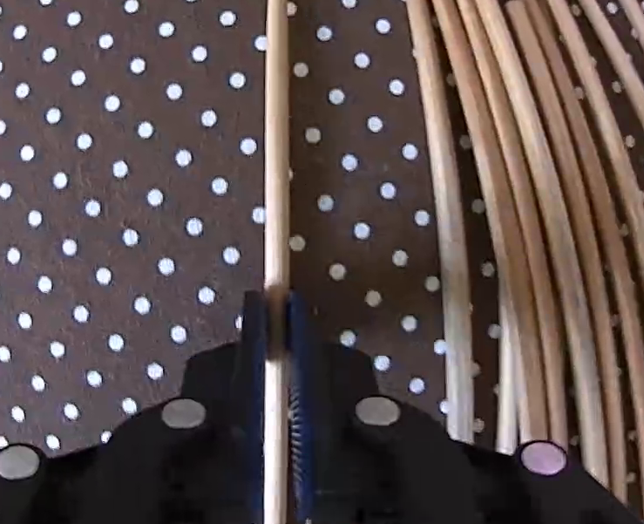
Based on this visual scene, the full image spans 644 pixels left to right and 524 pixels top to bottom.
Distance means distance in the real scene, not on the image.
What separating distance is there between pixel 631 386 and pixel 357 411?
4.41 inches

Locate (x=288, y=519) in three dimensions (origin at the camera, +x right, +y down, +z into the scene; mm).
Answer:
(-8, 72, 136)

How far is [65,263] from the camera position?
0.407 ft

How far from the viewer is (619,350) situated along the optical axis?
0.147m

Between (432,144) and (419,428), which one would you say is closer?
(419,428)

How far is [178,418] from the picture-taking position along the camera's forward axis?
78mm

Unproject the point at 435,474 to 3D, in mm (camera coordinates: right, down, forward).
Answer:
(17, 31, 72)

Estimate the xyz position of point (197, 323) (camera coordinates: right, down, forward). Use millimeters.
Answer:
(-30, 15, 129)

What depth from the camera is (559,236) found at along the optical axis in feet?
0.441

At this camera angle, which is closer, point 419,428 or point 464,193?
point 419,428

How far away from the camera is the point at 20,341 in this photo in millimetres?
123

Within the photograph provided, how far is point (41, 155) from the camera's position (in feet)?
0.397

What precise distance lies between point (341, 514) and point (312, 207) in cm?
7.8

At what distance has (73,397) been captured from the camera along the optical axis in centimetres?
12.6

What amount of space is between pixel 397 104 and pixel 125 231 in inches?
2.99

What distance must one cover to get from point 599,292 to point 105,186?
13.7 centimetres

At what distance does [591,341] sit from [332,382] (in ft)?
0.287

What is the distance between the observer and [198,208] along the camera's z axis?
128 mm

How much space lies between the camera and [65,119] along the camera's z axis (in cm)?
12.1

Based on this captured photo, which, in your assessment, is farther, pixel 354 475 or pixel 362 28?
pixel 362 28
